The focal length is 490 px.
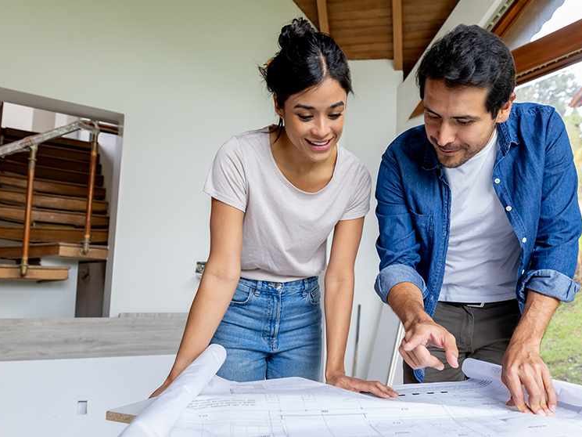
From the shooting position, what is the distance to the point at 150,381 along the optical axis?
290 centimetres

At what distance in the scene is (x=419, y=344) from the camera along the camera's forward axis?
94cm

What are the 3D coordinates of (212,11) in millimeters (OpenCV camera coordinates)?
(-588, -1545, 3673)

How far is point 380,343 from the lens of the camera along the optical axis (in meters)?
3.45

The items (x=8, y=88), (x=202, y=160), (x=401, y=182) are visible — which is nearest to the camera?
(x=401, y=182)

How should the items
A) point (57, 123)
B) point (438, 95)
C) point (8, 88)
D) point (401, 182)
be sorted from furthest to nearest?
point (57, 123) > point (8, 88) > point (401, 182) > point (438, 95)

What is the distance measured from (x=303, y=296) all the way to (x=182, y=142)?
234 centimetres

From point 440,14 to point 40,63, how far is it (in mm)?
2741

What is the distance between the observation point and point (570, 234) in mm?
1122

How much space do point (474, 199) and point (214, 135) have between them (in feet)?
8.38

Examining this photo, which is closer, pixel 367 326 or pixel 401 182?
pixel 401 182

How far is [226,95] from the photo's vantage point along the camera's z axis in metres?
3.63

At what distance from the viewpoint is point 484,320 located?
4.20 feet

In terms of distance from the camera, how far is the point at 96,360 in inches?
108

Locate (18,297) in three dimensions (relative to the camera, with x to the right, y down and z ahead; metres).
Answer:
(-1.82, 0.53, 3.26)

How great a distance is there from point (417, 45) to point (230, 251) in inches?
127

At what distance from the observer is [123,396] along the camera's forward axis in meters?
2.81

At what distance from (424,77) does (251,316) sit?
2.36 ft

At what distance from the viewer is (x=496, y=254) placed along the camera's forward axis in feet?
4.14

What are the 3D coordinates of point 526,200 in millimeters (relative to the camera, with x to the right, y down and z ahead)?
(543, -41, 1150)

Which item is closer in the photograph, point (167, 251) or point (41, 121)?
point (167, 251)

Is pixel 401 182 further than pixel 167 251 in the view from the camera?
No

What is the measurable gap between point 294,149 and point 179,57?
257 cm
